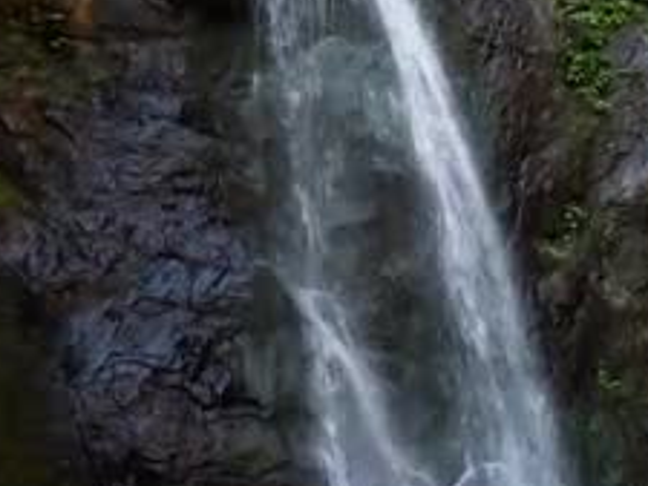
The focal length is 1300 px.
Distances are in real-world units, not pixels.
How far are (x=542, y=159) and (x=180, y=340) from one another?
427cm

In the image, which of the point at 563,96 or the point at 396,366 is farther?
the point at 563,96

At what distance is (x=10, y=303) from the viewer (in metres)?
9.35

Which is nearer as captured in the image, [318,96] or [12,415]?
[12,415]

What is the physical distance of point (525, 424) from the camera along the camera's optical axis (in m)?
10.8

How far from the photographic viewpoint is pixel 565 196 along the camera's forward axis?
1194 cm

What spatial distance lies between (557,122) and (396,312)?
287 cm

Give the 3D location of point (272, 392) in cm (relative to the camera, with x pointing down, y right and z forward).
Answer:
(110, -37, 956)

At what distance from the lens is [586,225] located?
38.7 feet

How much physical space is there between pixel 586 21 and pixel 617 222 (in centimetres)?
231

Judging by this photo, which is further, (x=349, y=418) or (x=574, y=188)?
(x=574, y=188)

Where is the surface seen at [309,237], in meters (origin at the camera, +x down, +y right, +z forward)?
(-0.04, -0.11, 10.76)

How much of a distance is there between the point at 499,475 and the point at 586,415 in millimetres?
1153

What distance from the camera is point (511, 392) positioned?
35.7 ft

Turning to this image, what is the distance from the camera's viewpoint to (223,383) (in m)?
9.37

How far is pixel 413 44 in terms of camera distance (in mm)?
12225

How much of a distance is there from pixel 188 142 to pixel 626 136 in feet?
13.9

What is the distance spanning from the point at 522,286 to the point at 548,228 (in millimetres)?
673

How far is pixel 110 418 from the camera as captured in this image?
29.6ft

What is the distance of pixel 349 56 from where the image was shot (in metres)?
11.8

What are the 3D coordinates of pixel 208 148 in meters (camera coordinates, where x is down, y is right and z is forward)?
(-0.75, -0.90, 10.69)
